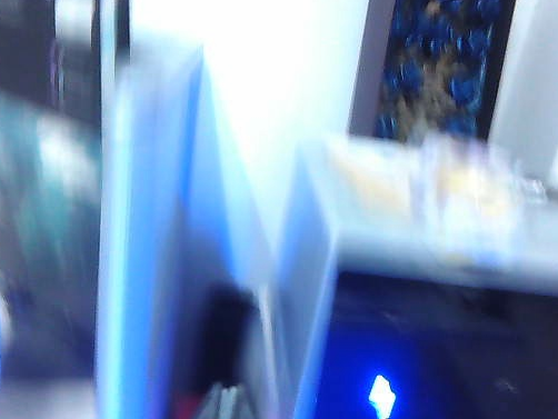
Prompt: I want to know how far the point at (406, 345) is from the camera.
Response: I'd say 40.0 cm.

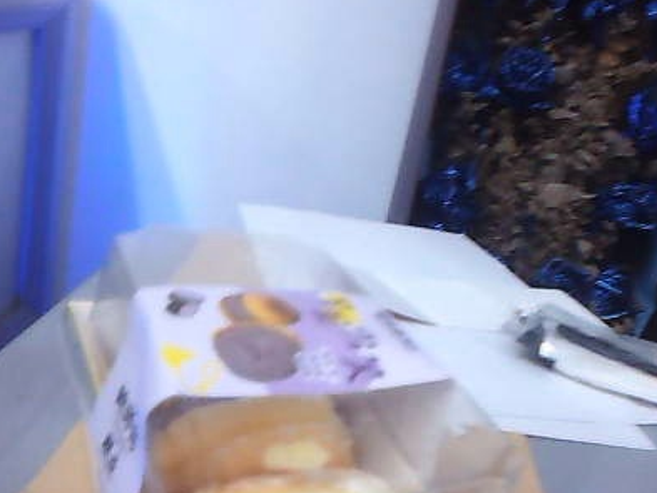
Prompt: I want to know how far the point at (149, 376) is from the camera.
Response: I'd say 13.6 cm.

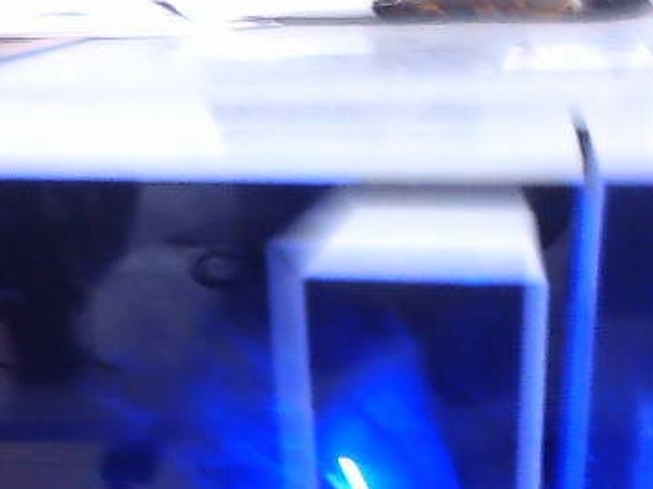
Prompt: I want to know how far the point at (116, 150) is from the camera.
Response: I'd say 16.3 cm.

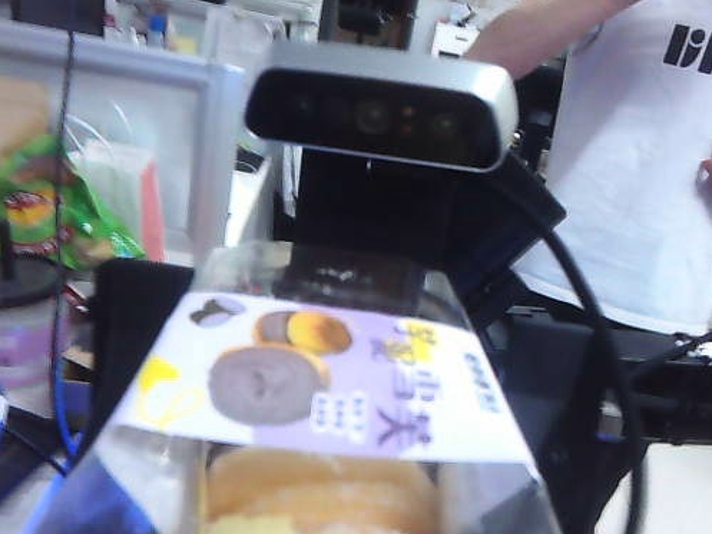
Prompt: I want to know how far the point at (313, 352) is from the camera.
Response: I'd say 10.0 cm.

